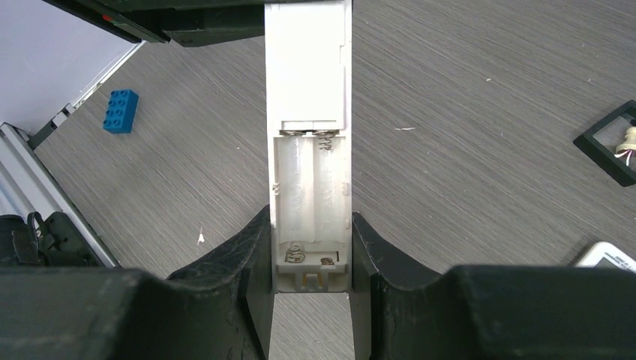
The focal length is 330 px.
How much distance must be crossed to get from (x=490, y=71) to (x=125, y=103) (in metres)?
0.511

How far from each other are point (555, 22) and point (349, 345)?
47.4 centimetres

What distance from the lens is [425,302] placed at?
1.77 inches

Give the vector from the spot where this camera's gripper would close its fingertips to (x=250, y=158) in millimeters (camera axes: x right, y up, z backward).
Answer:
(-90, 47, -285)

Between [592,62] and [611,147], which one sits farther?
[592,62]

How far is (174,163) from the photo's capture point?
1.486 feet

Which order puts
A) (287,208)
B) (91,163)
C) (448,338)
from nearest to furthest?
1. (448,338)
2. (287,208)
3. (91,163)

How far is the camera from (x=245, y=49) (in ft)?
1.608

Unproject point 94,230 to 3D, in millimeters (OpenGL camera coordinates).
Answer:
(-312, -69, -445)

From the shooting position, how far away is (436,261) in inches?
14.04

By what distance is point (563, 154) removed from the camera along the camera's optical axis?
1.200 feet

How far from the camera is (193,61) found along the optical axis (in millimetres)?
502

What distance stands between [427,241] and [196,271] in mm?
328

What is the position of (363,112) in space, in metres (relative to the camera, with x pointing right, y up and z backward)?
(0.057, 0.090, -0.425)

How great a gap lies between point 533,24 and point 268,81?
0.461 metres

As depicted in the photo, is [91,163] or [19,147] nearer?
[91,163]

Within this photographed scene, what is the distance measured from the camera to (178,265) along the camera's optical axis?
408 mm

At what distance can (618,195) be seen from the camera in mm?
344

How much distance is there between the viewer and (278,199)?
0.404 feet

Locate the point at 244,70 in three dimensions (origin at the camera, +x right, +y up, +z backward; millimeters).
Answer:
(-111, 163, -479)

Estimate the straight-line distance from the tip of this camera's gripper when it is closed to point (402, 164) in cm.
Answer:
27.0

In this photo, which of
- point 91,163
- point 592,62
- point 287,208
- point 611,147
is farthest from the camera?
point 91,163

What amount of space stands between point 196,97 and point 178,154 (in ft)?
0.300

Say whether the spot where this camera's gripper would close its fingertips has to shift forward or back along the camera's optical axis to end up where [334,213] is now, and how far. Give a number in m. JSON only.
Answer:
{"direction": "back", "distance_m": 0.025}

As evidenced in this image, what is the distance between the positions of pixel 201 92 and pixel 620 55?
0.547 m

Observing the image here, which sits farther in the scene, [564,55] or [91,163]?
[91,163]

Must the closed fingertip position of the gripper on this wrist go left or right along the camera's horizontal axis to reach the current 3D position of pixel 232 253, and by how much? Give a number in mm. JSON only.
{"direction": "left", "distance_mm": 22}
